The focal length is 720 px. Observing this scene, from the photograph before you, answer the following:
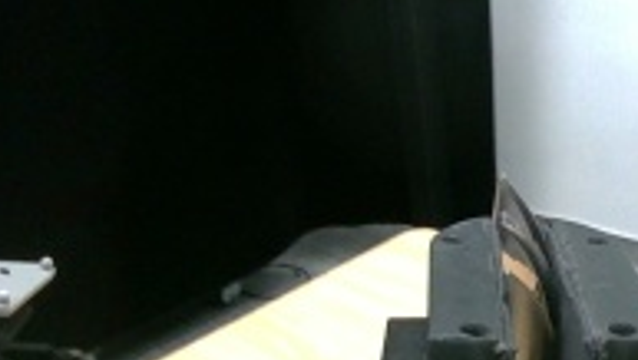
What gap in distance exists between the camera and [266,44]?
1.816 meters

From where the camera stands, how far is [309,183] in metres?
1.967

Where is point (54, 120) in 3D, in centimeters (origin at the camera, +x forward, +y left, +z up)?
(155.5, 50.8, 11.3)

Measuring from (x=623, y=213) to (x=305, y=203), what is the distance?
2.782 feet

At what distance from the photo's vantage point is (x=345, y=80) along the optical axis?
1.956 metres

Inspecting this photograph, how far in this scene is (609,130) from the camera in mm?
1756

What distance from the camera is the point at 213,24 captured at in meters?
1.728

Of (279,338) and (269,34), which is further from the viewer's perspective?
(269,34)

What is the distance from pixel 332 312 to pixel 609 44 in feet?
4.339

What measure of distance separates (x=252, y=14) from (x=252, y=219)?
50.0cm

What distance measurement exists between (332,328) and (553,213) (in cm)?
150.5

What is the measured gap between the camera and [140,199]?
169.4 cm

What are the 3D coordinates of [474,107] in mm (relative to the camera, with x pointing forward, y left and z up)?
(1775, -389, 183)

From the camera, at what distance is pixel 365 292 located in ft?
2.257

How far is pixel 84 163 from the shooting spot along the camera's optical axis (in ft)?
5.261

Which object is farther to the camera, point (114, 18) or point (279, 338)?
point (114, 18)

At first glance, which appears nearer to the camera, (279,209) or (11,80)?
(11,80)

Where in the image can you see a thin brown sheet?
[517,272]
